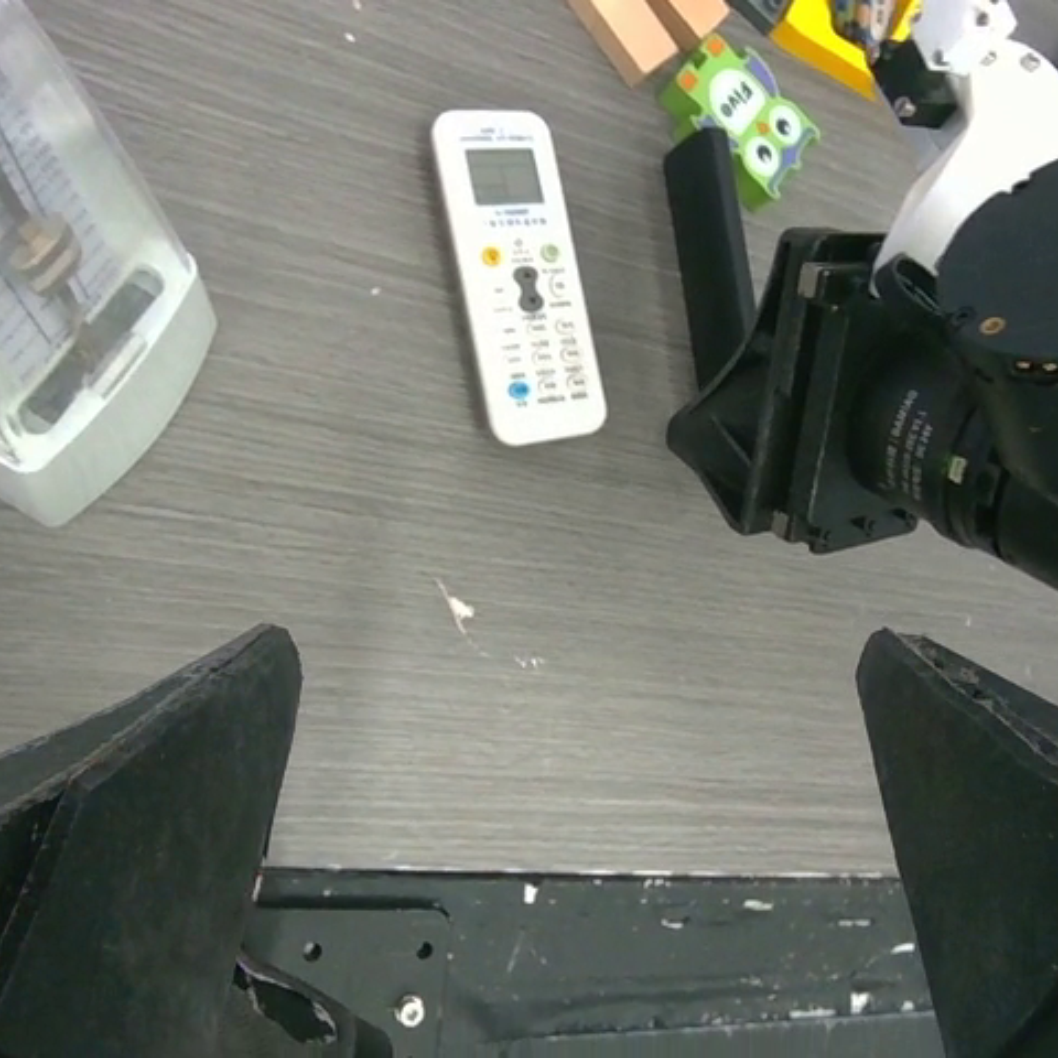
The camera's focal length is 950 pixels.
Prompt: How far away from the viewer does the white remote control sit?
Response: ~371 millimetres

Prompt: Next: overall length of the white remote control.
Response: ~131 millimetres

